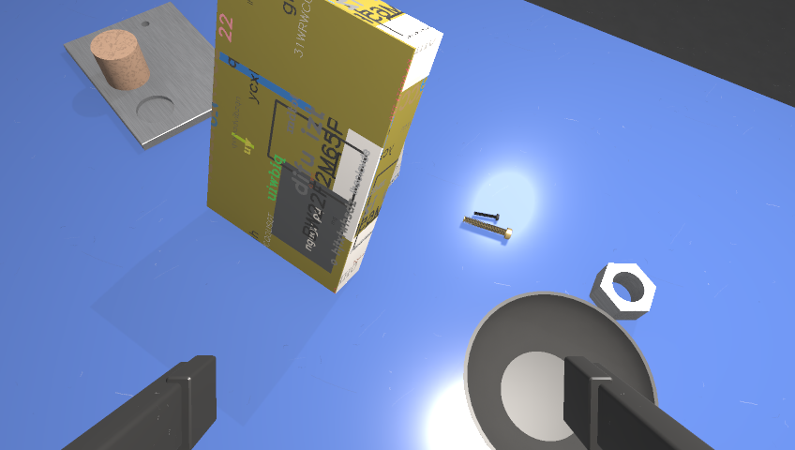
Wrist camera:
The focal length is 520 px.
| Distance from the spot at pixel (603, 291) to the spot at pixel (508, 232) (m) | 0.083 m |
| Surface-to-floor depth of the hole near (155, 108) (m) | 0.004 m |
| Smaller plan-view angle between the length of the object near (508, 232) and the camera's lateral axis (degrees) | 18 deg |
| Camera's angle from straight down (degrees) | 30 deg |
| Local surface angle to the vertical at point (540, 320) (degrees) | 47 deg |
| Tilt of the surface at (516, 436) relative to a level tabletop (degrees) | 35 deg |
